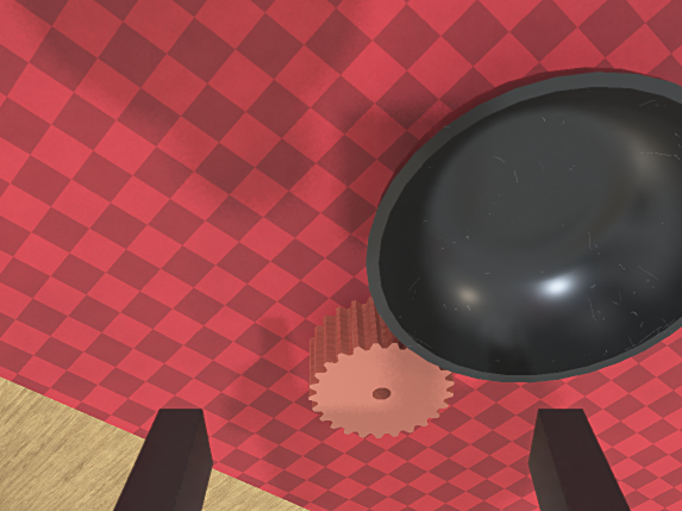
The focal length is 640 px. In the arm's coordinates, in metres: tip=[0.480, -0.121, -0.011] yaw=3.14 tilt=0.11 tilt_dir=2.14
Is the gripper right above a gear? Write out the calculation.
Gear: at (371, 375)
Spot straight below the gripper: (352, 202)
Gap right in the picture ≈ 0.004 m
Gap up in the picture ≈ -0.048 m
Picture right, in the arm's axes = (cos(yaw), sin(yaw)) = (cos(3.14), sin(3.14)) = (-1.000, 0.002)
Picture up, in the arm's axes = (-sin(yaw), cos(yaw)) = (-0.002, -1.000)
Move = gap right * picture right + gap up * picture up = 0.004 * (-1.000, 0.002) + (-0.048) * (-0.002, -1.000) = (-0.004, 0.048) m
Goal = tip + move = (0.480, -0.121) + (-0.004, 0.048) = (0.476, -0.073) m
Distance to move = sqrt((-0.004)^2 + 0.048^2) = 0.048 m
Lined up (within 0.02 m)? 0.048 >= 0.02, so no
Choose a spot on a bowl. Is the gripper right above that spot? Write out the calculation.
Bowl: at (557, 225)
Spot straight below the gripper: (352, 202)
Gap right in the picture ≈ 0.056 m
Gap up in the picture ≈ -0.008 m
Picture right, in the arm's axes = (cos(yaw), sin(yaw)) = (cos(3.14), sin(3.14)) = (-1.000, 0.002)
Picture up, in the arm's axes = (-sin(yaw), cos(yaw)) = (-0.002, -1.000)
Move = gap right * picture right + gap up * picture up = 0.056 * (-1.000, 0.002) + (-0.008) * (-0.002, -1.000) = (-0.056, 0.008) m
Goal = tip + move = (0.480, -0.121) + (-0.056, 0.008) = (0.424, -0.113) m
Distance to move = sqrt((-0.056)^2 + 0.008^2) = 0.057 m
Lined up (within 0.02 m)? 0.057 >= 0.02, so no
